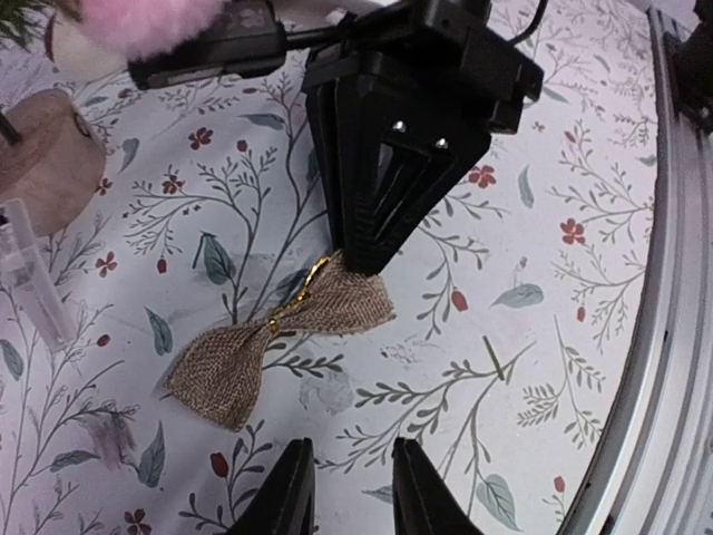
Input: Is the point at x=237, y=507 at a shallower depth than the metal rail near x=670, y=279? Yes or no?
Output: Yes
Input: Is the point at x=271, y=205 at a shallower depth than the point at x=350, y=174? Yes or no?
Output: No
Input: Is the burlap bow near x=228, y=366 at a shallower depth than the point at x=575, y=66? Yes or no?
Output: Yes
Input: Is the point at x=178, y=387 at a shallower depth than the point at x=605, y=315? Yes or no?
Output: Yes
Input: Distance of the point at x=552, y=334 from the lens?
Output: ~17.0 cm
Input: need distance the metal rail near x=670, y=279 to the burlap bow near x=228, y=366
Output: ~26.1 cm
